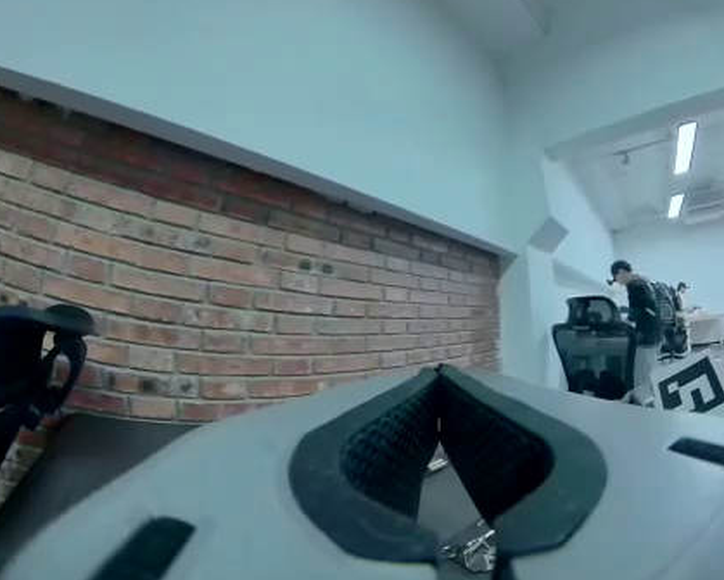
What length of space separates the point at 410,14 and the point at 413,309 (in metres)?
1.484

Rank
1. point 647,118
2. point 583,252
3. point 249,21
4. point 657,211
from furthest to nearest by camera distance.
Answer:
point 657,211, point 583,252, point 647,118, point 249,21

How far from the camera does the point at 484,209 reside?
3.633 feet

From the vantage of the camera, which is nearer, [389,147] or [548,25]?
[389,147]

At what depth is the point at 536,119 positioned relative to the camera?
3.955 ft

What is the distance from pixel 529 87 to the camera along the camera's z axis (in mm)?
1217

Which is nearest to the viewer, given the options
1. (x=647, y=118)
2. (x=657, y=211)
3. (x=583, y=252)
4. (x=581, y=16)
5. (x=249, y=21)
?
(x=249, y=21)

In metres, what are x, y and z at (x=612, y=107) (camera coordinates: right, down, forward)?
(1.404, -1.013, 0.812)

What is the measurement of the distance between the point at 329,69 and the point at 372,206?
47.9 centimetres

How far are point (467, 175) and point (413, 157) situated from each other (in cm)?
34.7

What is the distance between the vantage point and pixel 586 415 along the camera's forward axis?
57 millimetres

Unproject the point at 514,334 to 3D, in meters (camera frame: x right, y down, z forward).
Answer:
(0.804, 0.268, 1.267)

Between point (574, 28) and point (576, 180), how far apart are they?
212.7 centimetres

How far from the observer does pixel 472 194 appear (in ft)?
3.482

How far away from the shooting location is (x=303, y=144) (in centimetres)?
64.1

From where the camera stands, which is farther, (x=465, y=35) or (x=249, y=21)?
(x=465, y=35)

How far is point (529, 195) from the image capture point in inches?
46.93

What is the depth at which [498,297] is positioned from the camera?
1342mm

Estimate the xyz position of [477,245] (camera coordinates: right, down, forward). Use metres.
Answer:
(0.550, -0.202, 1.149)

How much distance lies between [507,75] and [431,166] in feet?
4.762

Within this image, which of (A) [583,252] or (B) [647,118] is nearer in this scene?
(B) [647,118]

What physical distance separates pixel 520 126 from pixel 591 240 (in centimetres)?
246.5

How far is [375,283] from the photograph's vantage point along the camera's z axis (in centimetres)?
90.7
